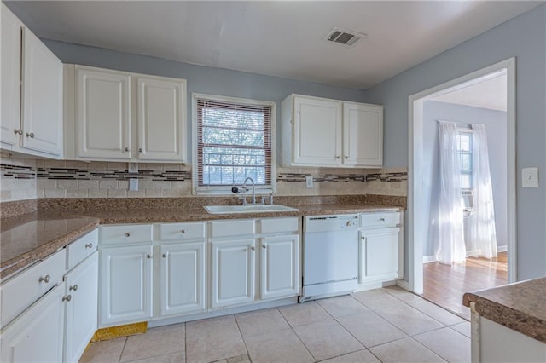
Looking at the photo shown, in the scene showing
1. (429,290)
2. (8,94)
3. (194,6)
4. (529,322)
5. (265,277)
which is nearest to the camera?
(529,322)

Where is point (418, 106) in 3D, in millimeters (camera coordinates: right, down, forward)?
(1568, -805, 2740)

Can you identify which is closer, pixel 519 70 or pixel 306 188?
pixel 519 70

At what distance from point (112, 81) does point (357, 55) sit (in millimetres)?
2259

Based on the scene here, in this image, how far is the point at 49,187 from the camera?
2.23 metres

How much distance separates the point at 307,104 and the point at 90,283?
2.45m

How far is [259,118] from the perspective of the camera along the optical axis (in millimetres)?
2939

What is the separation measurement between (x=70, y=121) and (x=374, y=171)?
10.6 feet

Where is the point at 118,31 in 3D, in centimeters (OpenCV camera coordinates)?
(-128, -124, 211)

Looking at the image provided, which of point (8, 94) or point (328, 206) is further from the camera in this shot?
point (328, 206)

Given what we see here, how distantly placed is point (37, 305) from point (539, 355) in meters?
1.67

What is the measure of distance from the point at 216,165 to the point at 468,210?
154 inches

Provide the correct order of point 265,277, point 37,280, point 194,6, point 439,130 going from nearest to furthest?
point 37,280 → point 194,6 → point 265,277 → point 439,130

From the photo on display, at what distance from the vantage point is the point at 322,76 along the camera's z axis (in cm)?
300

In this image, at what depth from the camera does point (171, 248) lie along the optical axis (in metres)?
2.00

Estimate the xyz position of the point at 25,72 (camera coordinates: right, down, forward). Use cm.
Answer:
(-154, -68, 158)

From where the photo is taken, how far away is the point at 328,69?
2.82 meters

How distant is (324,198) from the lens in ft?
10.5

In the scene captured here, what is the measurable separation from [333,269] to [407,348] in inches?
33.6

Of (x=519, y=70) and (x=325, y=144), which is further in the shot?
(x=325, y=144)

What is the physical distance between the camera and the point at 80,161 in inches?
90.4

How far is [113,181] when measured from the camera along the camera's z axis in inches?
94.2

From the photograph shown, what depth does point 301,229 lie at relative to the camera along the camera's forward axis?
2.41 meters
